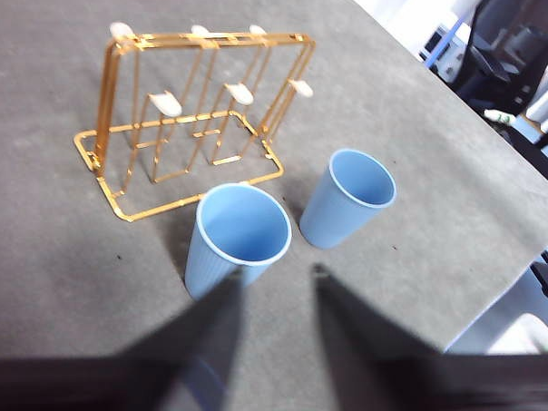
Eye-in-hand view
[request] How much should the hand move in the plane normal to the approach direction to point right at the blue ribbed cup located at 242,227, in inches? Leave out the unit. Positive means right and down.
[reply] -1.4, 4.0
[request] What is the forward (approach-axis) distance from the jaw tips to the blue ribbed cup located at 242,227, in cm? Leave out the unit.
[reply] 25.5
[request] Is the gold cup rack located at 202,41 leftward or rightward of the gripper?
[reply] left
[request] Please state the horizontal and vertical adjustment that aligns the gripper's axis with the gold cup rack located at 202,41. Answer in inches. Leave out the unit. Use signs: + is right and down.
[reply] -2.6, -2.8
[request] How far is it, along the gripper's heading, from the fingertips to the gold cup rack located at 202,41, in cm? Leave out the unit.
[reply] 27.4
